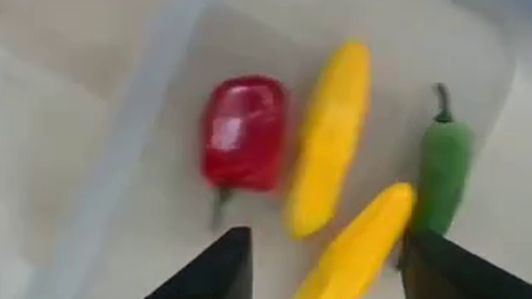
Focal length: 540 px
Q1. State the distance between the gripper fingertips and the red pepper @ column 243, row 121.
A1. The fingertips are 59 millimetres from the red pepper @ column 243, row 121.

